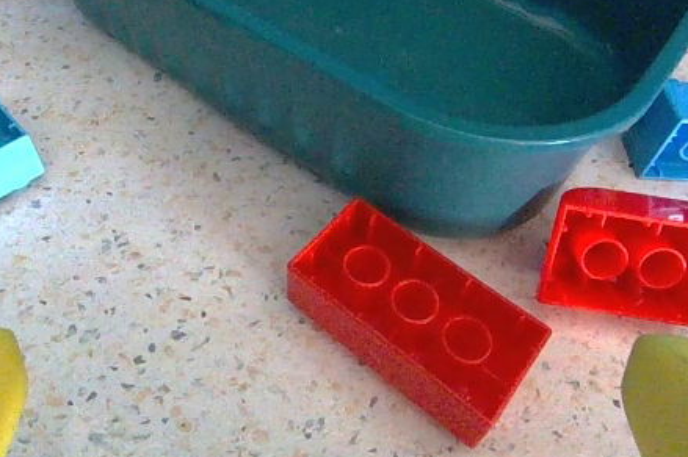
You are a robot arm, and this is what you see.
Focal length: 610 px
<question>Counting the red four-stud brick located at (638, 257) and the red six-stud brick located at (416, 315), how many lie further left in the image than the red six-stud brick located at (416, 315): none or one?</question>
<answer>None</answer>
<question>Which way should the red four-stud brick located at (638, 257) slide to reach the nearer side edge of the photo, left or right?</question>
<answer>Right</answer>
